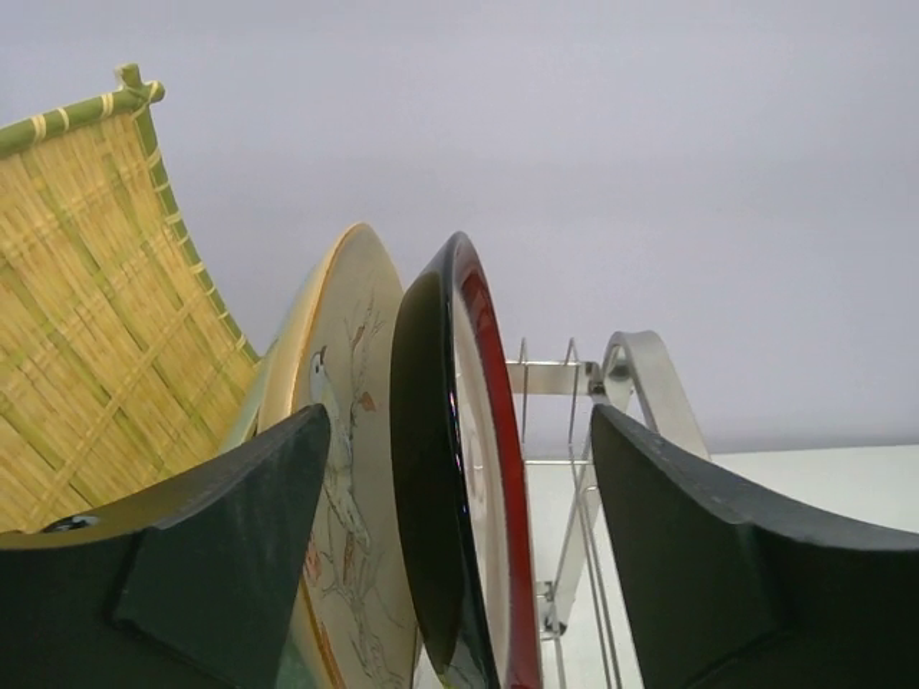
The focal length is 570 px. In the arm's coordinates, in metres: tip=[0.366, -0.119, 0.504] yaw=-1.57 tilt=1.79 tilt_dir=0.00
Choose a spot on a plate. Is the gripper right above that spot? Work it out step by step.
Plate: at (457, 460)
Where the gripper would land: (457, 427)
Offset right in the picture ≈ 0.000 m
Offset up in the picture ≈ -0.007 m
Picture right, in the arm's axes = (cos(yaw), sin(yaw)) = (cos(-1.57), sin(-1.57)) = (0.001, -1.000)
Picture up, in the arm's axes = (-sin(yaw), cos(yaw)) = (1.000, 0.001)
Move = offset right · picture right + offset up · picture up = 0.000 · (0.001, -1.000) + (-0.007) · (1.000, 0.001) = (-0.007, 0.000) m
New position = tip + move = (0.366, -0.119) + (-0.007, 0.000) = (0.359, -0.119) m
Length of the move = √((-0.007)² + 0.000²) = 0.007 m
Lined up (within 0.02 m)? 0.007 < 0.02, so yes
